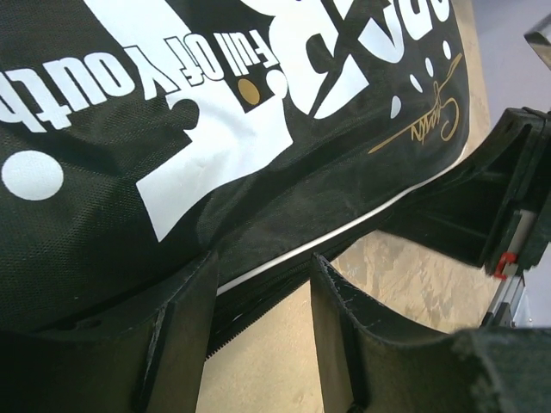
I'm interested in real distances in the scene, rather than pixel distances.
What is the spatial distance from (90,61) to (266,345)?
0.15 m

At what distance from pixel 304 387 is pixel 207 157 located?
14.9 cm

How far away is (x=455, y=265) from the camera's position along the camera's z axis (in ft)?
1.35

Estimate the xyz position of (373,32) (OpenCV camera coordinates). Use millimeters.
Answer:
(63, -122, 228)

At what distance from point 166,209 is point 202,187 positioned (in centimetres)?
1.7

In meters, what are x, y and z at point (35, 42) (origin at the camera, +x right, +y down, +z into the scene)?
(-0.065, -0.044, 0.088)

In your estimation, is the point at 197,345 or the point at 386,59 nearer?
the point at 197,345

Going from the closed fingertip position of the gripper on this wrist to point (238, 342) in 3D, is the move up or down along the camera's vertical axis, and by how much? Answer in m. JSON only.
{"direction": "down", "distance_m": 0.042}

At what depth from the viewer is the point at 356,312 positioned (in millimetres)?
86

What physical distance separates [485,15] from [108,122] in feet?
2.47

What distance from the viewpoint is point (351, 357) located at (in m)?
0.07

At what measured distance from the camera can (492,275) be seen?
22.4cm

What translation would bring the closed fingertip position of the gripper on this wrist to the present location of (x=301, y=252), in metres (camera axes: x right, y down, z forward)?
(0.019, -0.001, 0.032)

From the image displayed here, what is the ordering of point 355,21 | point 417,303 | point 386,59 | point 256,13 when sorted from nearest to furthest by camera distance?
point 256,13, point 355,21, point 386,59, point 417,303

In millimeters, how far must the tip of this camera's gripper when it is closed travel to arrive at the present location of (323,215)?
58

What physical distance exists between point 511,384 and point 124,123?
0.11 metres

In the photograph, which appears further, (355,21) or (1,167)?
(355,21)

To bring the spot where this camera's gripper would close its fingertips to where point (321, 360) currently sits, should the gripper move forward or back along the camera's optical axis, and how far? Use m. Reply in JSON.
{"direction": "back", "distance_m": 0.038}

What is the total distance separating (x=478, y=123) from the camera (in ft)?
1.85

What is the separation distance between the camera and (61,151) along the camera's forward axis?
0.280ft

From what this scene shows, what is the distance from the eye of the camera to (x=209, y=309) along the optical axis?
0.433 feet

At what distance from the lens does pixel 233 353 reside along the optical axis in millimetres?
163

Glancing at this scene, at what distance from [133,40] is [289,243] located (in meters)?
0.11

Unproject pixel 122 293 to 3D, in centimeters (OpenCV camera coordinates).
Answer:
(-4.8, 2.6, 10.2)

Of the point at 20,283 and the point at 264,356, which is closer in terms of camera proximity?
the point at 20,283

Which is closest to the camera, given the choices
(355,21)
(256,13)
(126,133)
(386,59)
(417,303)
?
(126,133)

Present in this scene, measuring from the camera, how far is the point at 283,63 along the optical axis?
0.16m
